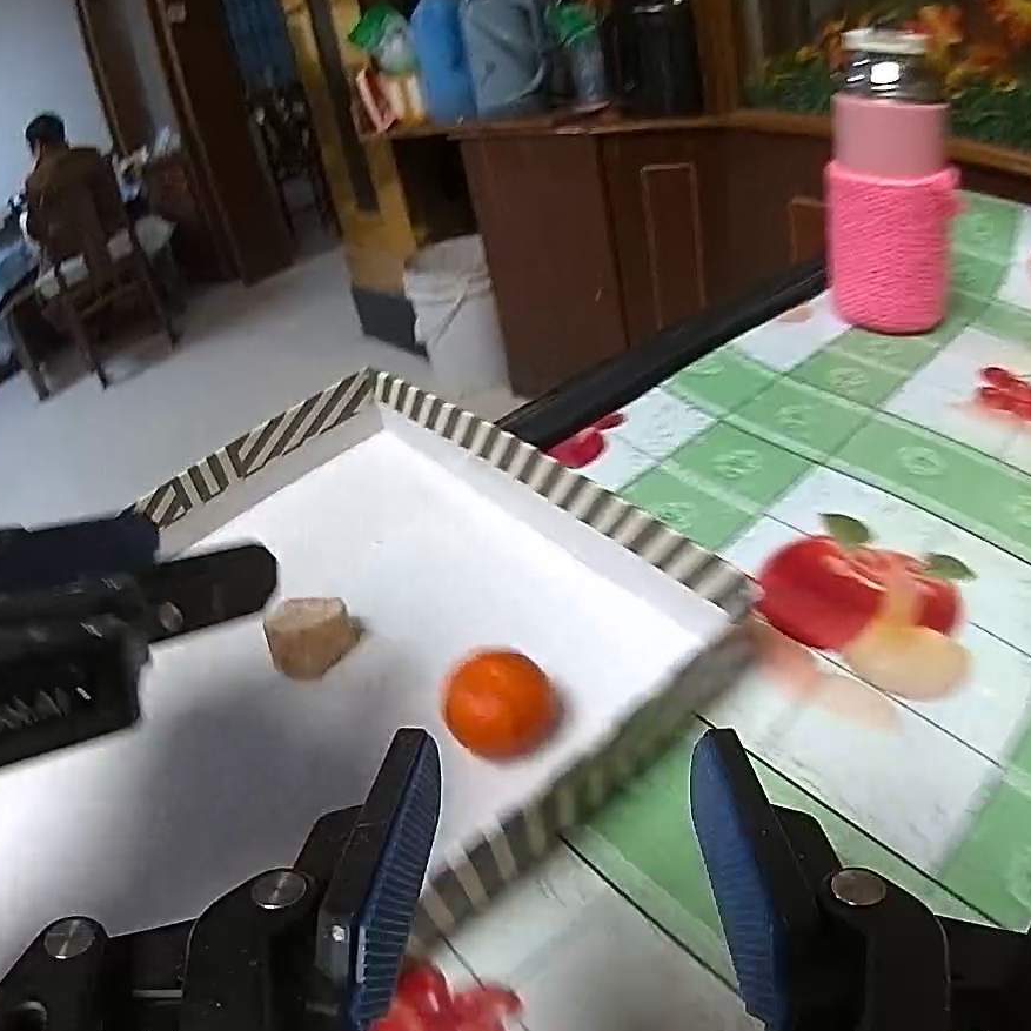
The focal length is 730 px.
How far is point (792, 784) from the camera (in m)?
0.206
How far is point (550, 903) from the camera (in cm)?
18.9
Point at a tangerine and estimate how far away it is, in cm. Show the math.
Position in the image: (499, 700)
Endpoints: (443, 704), (556, 704)
Span in the image = 556 - 443 = 113 px
Physical span ≈ 3.3 cm
Distance = focal length × physical span / span in the image = 730 × 3.3 / 113 = 21.3 cm
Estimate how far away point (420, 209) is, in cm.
185.9
